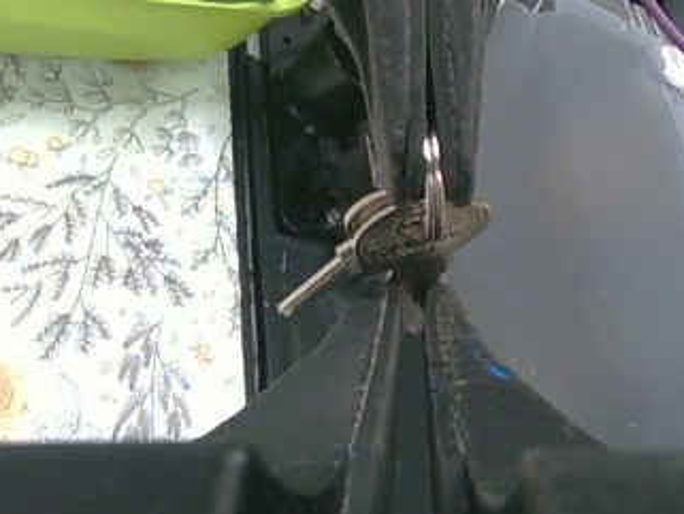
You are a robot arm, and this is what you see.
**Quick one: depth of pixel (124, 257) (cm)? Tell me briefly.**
Approximately 42.3 cm.

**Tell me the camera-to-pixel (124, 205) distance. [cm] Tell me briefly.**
About 43.7 cm.

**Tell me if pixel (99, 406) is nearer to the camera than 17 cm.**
No.

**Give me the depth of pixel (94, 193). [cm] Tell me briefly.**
Around 43.1 cm.

